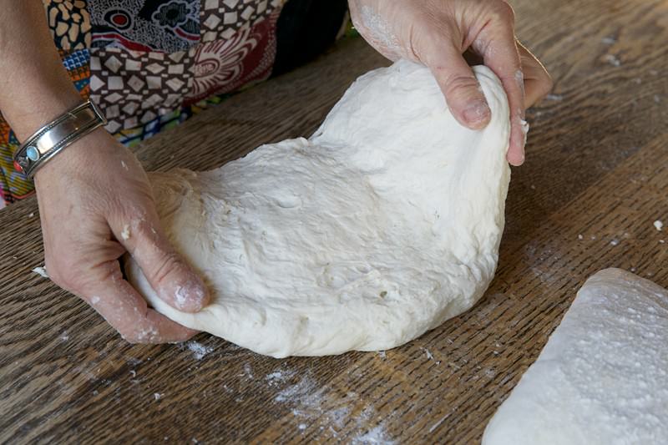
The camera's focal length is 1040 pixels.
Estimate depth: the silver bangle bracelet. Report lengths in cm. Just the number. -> 63.8
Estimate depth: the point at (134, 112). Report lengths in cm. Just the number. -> 86.3
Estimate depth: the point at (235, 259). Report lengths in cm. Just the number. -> 66.8
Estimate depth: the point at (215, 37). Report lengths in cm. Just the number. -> 84.5
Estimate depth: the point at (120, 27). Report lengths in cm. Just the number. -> 80.0
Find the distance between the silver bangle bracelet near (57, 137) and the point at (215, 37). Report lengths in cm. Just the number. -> 24.1
